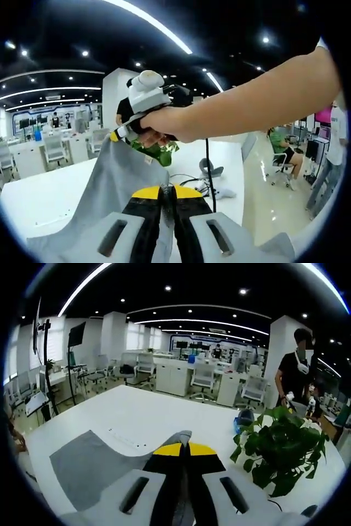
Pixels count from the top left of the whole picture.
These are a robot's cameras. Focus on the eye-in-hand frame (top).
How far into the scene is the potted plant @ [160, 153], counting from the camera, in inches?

23.5 in

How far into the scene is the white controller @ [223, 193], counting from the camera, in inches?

17.4 in

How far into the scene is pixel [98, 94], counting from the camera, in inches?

196.5 in

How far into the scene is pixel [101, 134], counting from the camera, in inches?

93.4 in

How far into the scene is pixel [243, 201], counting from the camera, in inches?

15.5 in

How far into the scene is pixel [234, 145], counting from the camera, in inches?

52.3 in

